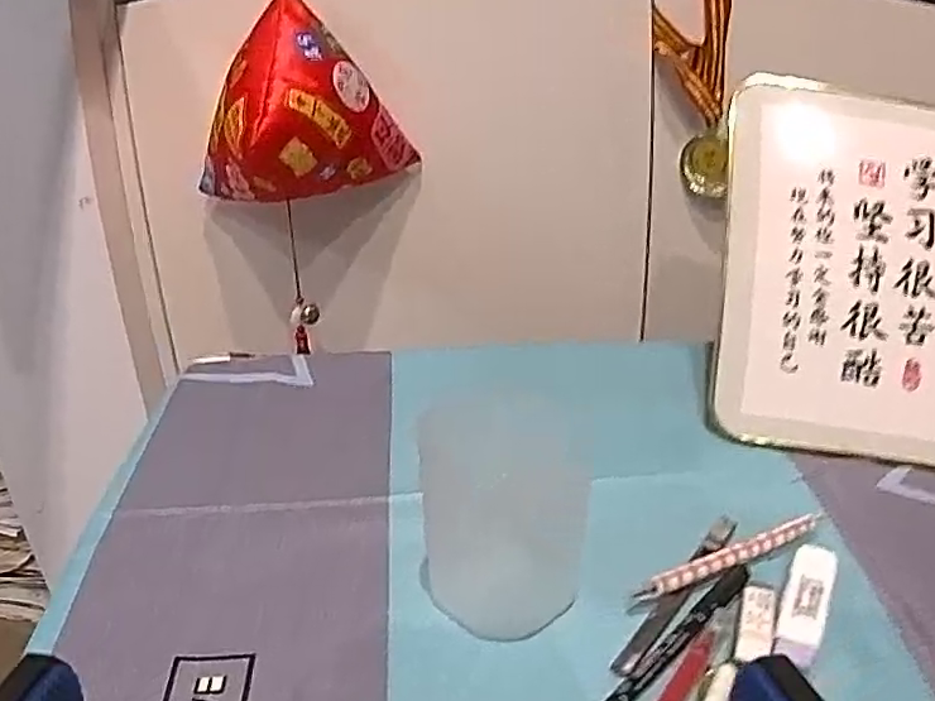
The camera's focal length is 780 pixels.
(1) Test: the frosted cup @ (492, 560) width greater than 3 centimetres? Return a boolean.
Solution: True
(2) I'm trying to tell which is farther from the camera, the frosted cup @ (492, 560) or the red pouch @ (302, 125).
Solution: The red pouch
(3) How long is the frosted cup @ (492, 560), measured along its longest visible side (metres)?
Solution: 0.113 metres
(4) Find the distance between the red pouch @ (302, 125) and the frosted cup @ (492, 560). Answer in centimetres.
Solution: 41.4 centimetres
